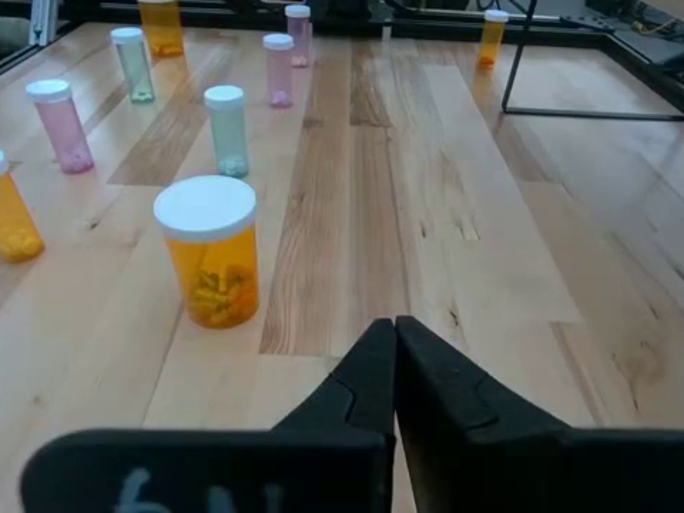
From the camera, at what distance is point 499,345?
0.782ft

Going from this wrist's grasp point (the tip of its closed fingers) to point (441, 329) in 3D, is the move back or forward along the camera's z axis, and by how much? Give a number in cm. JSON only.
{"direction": "forward", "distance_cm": 13.6}

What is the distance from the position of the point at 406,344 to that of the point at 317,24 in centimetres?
64.7

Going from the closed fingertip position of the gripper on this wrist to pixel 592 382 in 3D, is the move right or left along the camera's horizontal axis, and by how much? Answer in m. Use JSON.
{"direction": "right", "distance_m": 0.110}

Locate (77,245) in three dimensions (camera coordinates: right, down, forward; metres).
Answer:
(-0.162, -0.007, 0.285)

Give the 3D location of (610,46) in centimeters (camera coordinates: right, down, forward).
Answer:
(37.9, -29.7, 63.7)

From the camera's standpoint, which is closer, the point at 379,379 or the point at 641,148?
the point at 379,379

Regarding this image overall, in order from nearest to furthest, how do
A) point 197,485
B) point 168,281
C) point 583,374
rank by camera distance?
1. point 197,485
2. point 583,374
3. point 168,281

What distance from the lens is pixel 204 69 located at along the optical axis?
52.2 cm

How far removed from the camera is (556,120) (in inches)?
18.13

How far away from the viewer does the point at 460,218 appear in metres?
0.32

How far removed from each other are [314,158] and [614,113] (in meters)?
0.34

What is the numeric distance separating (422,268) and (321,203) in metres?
0.09

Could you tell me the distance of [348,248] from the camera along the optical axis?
0.961ft

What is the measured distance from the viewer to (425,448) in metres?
0.07

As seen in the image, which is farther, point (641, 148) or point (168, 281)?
point (641, 148)

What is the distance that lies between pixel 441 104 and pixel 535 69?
19.0 centimetres

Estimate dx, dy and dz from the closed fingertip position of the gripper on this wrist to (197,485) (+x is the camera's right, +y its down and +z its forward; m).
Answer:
(-0.024, -0.002, -0.075)

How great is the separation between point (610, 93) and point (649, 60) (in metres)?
0.10

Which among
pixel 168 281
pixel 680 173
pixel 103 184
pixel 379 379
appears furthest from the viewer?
pixel 680 173

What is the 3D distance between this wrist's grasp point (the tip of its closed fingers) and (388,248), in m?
0.19

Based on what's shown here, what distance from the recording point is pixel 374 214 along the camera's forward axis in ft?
1.06

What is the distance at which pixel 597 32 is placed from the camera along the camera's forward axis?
25.71 inches

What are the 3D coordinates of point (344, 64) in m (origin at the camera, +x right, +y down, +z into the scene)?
(0.003, -0.230, 0.551)

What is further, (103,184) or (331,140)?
(331,140)

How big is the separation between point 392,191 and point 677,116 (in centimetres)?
36.5

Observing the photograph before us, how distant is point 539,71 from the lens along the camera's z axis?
0.57 metres
